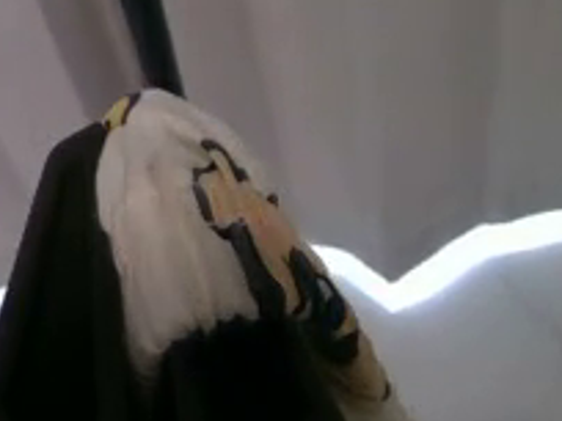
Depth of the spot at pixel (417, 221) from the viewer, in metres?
1.281 metres
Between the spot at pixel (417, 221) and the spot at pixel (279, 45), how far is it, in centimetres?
36.3 centimetres
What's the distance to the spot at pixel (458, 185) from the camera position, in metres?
1.263 metres
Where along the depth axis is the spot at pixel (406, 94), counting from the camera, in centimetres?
110.3 centimetres
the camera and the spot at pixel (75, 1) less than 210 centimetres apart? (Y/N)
Y
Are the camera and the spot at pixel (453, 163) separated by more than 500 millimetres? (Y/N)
Y
